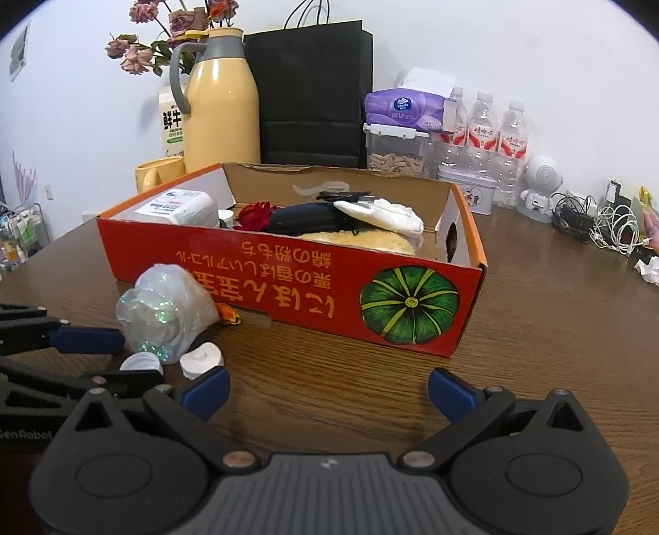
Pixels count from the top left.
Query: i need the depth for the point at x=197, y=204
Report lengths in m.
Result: 0.247 m
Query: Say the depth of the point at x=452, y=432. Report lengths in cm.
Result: 6.6 cm
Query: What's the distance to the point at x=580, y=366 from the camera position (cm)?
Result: 18.1 cm
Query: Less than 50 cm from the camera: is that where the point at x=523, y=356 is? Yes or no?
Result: yes
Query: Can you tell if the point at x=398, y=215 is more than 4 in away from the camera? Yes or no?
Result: yes
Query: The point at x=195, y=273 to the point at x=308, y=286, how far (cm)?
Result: 9.2 cm
